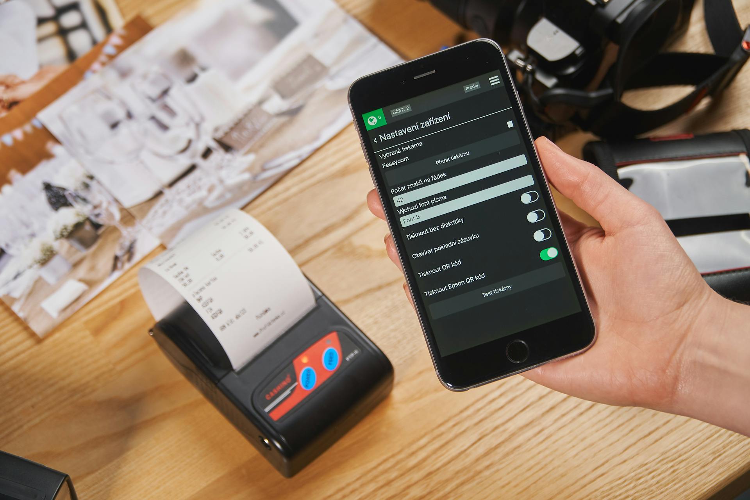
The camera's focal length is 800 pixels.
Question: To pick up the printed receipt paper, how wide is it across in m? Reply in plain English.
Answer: The true width of the printed receipt paper is 0.060 m.

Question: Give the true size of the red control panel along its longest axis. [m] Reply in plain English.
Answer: In real life, the red control panel is about 0.053 m long.

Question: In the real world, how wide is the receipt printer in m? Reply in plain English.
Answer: The receipt printer is roughly 0.088 m across.

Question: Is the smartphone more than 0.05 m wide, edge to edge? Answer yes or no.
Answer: yes

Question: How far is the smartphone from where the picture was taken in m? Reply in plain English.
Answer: The camera sees the smartphone at a depth of 0.381 m.

